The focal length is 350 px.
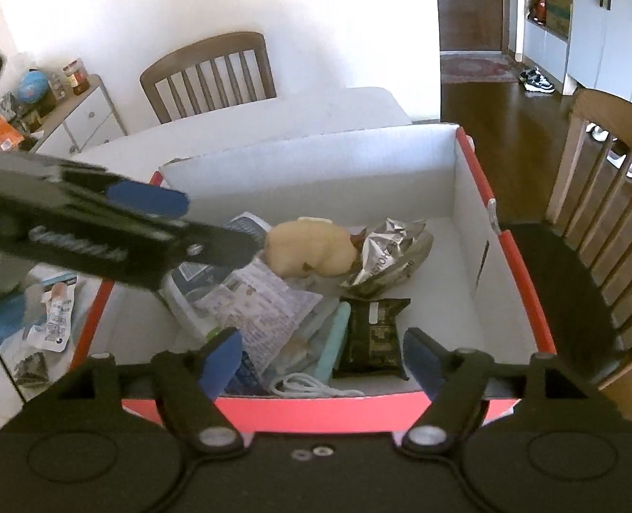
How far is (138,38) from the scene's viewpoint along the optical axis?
0.996m

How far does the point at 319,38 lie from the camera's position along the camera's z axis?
1.060 meters

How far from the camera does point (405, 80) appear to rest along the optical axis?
3.856ft

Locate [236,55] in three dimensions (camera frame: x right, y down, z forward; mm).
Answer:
(-276, -688, 1061)

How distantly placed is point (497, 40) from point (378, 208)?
301.8 cm

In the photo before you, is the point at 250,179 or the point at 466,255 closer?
the point at 466,255

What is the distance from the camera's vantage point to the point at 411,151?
28.5 centimetres

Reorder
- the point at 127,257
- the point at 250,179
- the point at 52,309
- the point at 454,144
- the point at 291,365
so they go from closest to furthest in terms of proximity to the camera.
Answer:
the point at 127,257
the point at 291,365
the point at 454,144
the point at 250,179
the point at 52,309

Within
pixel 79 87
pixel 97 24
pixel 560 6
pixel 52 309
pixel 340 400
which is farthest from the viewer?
pixel 560 6

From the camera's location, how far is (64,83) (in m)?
1.056

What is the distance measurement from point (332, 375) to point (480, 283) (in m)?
0.130

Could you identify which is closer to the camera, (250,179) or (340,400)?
(340,400)

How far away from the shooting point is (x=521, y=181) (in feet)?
4.676

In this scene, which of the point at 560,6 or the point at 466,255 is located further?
the point at 560,6

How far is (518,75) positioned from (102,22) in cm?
262.0

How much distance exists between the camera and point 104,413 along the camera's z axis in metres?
0.057

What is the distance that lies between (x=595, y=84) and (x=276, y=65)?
1889mm

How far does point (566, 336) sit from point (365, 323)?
1.667 feet

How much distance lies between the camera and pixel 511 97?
1.922m

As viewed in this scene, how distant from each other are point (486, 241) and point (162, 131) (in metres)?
0.617

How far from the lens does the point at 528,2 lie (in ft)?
5.963

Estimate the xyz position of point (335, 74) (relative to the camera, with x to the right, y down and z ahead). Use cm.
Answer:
(6.9, -65.6, 116.4)

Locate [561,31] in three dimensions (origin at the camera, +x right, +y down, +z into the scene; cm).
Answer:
(162.9, -149.8, 158.0)
